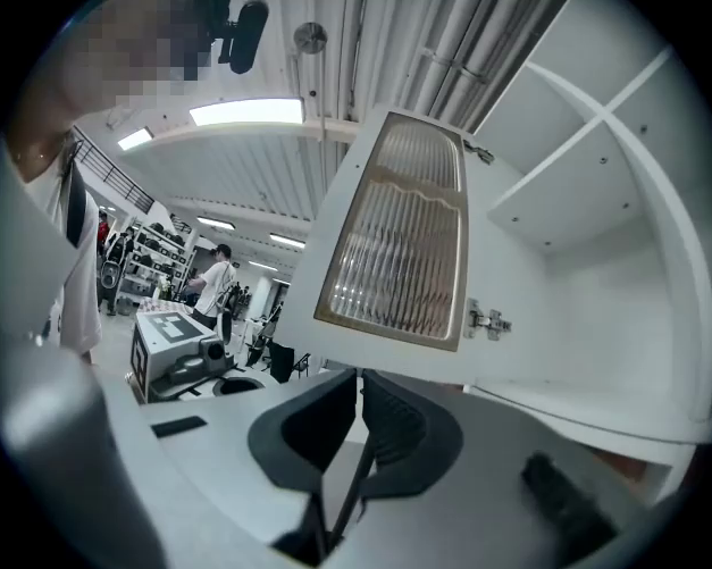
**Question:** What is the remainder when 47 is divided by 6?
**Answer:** 5

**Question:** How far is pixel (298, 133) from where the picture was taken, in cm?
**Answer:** Somewhere near 119 cm.

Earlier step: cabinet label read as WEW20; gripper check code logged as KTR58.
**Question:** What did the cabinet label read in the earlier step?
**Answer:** The cabinet label read WEW20.

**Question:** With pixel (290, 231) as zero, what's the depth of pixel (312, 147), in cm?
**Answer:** Something like -172 cm.

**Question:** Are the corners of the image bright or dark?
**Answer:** Dark, almost black

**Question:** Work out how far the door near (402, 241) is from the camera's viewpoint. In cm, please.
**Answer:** That's 26 cm.

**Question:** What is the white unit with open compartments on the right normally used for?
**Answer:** Storing things

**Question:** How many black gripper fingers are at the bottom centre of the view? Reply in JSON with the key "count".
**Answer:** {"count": 2}

